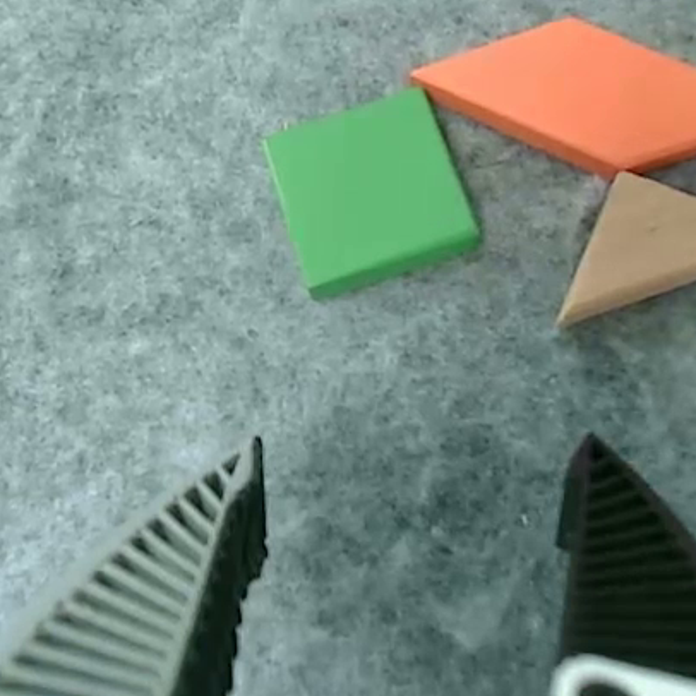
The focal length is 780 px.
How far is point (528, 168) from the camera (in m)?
0.15
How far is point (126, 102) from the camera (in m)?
0.16
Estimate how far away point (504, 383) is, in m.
0.14
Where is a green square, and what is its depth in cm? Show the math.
Location: (369, 189)
Edge pixels: (285, 219), (455, 164)
Size in pixels = sqrt((455 - 285)**2 + (219 - 164)**2) = 179 px
Actual size ~ 3.3 cm
Distance from the camera = focal length * actual size / size in pixels = 780 * 3.3 / 179 = 14.4 cm
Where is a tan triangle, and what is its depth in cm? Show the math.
Location: (672, 247)
Edge pixels: (642, 177), (680, 287)
Size in pixels = sqrt((680 - 642)**2 + (287 - 177)**2) = 116 px
Actual size ~ 2.1 cm
Distance from the camera = focal length * actual size / size in pixels = 780 * 2.1 / 116 = 14.1 cm
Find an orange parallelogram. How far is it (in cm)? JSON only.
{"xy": [602, 95], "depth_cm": 14.7}
